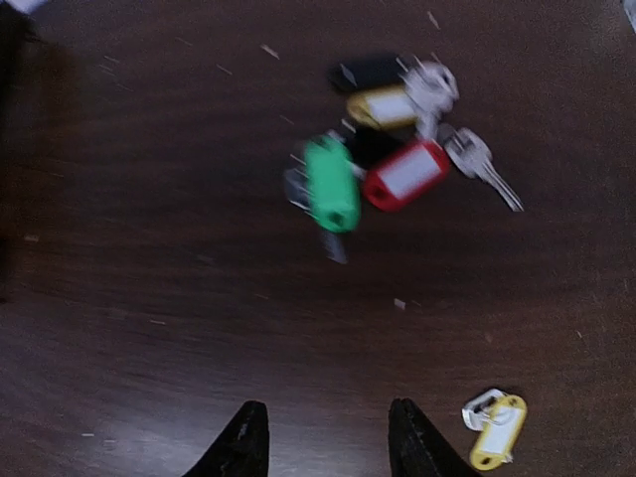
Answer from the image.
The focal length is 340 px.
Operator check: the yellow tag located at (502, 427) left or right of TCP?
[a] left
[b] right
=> b
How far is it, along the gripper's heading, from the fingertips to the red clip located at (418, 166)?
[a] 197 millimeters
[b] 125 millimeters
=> b
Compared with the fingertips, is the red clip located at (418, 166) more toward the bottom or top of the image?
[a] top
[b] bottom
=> a
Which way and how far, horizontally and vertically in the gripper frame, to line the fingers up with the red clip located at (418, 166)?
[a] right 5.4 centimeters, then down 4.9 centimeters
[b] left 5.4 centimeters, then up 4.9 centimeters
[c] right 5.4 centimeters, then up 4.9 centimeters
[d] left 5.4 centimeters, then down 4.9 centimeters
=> c
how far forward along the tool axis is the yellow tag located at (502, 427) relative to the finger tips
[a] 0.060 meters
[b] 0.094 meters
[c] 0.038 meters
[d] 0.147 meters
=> c
